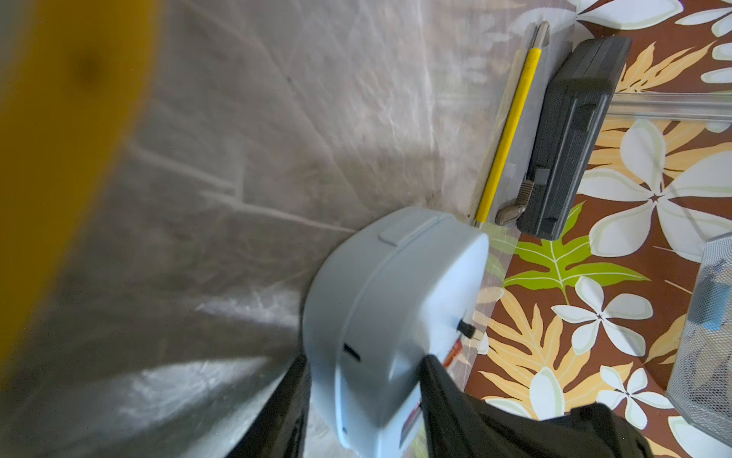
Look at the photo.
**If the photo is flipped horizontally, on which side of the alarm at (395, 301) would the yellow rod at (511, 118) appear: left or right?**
Left

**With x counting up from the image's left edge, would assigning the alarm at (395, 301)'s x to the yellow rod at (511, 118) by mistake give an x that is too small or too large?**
Too small

